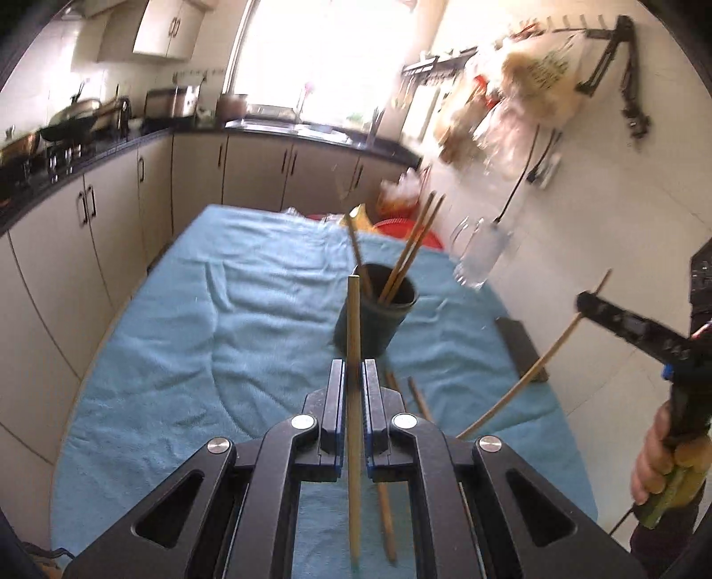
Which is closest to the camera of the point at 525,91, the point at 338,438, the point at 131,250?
the point at 338,438

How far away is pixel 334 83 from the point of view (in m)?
1.533

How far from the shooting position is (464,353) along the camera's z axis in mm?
412

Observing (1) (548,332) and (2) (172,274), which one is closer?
(2) (172,274)

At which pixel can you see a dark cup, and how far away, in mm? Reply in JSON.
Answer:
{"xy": [379, 311], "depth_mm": 294}

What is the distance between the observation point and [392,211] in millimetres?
1327

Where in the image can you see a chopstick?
[353, 356]

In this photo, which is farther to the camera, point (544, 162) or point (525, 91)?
point (544, 162)

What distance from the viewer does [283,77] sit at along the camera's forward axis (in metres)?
1.460

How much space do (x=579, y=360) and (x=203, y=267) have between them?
76.2 cm

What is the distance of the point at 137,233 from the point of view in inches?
41.08

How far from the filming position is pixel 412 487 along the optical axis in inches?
2.38

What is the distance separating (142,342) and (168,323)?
0.153 ft

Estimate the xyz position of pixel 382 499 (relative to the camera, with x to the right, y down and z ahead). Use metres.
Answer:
(0.027, 0.195, 0.210)

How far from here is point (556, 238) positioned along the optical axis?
0.541 metres

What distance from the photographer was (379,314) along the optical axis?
11.71 inches

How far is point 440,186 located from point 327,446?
128.3cm

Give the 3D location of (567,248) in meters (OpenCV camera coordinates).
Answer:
(0.515, -0.116, 0.507)

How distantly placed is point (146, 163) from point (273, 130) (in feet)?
2.297

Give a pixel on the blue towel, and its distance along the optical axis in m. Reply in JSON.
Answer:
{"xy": [222, 335], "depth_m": 0.310}
